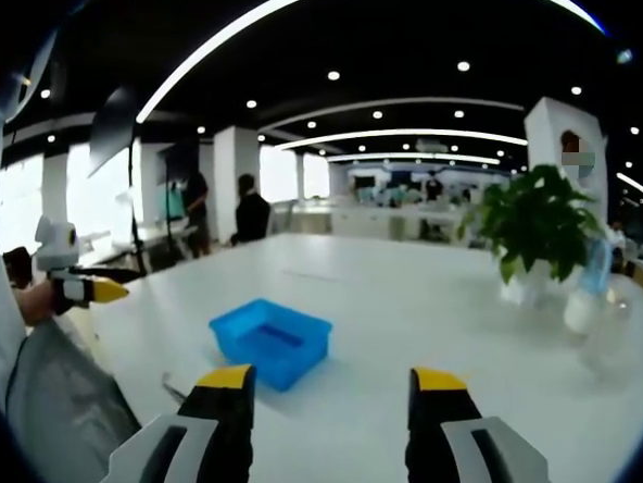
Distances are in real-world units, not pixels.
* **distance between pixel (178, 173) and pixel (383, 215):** 2.18m.
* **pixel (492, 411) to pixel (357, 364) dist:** 0.21m.
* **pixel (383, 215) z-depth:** 2.58m.
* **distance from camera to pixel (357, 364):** 0.30m.
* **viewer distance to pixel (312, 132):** 4.70m.
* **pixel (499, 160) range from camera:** 3.78m.
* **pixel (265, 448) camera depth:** 0.16m.
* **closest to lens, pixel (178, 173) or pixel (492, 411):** Pixel (492, 411).
